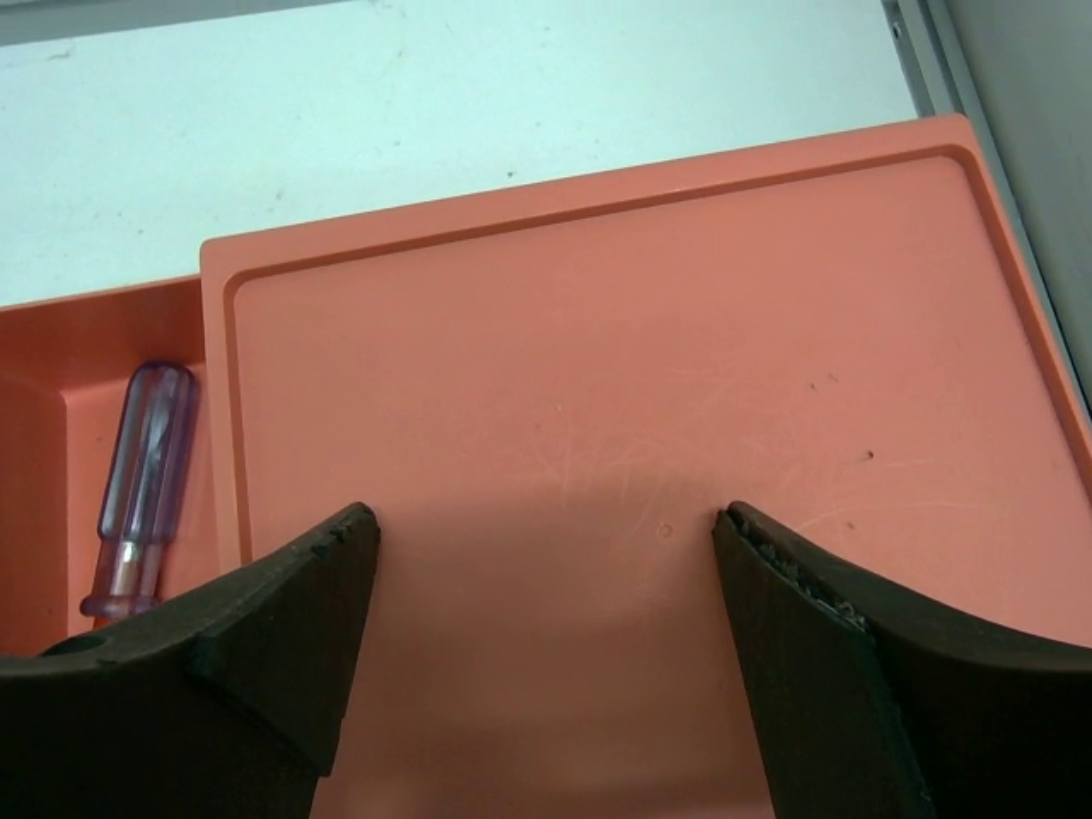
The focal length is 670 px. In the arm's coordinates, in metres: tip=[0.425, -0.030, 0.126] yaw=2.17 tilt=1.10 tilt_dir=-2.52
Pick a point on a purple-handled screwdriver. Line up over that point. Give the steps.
Purple-handled screwdriver: pixel (139, 470)
Spot straight below the gripper: (545, 519)
Gap right in the picture: about -0.128 m
Gap up in the picture: about 0.022 m
Picture right, in the arm's axes = (cos(yaw), sin(yaw)) = (cos(2.17), sin(2.17)) = (-0.564, 0.826)
Picture up, in the arm's axes = (-sin(yaw), cos(yaw)) = (-0.826, -0.564)
Move = gap right * picture right + gap up * picture up = -0.128 * (-0.564, 0.826) + 0.022 * (-0.826, -0.564) = (0.054, -0.118) m
Goal = tip + move = (0.425, -0.030) + (0.054, -0.118) = (0.479, -0.148) m
Length of the move = sqrt(0.054^2 + (-0.118)^2) = 0.130 m
Lined up already (within 0.02 m)? 0.130 >= 0.02, so no
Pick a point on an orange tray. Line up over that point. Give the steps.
Orange tray: pixel (599, 342)
Spot straight below the gripper: (545, 519)
Gap right in the picture: about 0.012 m
Gap up in the picture: about 0.041 m
Picture right, in the arm's axes = (cos(yaw), sin(yaw)) = (cos(2.17), sin(2.17)) = (-0.564, 0.826)
Picture up, in the arm's axes = (-sin(yaw), cos(yaw)) = (-0.826, -0.564)
Move = gap right * picture right + gap up * picture up = 0.012 * (-0.564, 0.826) + 0.041 * (-0.826, -0.564) = (-0.041, -0.013) m
Goal = tip + move = (0.425, -0.030) + (-0.041, -0.013) = (0.384, -0.043) m
Length of the move = sqrt((-0.041)^2 + (-0.013)^2) = 0.043 m
Lined up already (within 0.02 m)? 0.043 >= 0.02, so no
